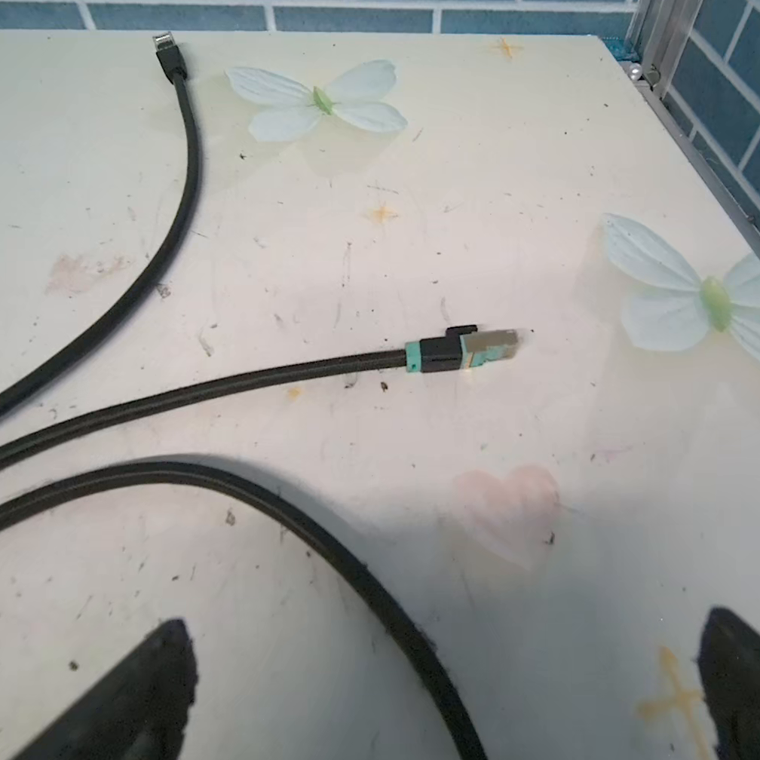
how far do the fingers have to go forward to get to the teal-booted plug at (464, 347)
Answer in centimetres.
11.2 centimetres along the approach axis.
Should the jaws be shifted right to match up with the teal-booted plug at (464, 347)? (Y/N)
Y.
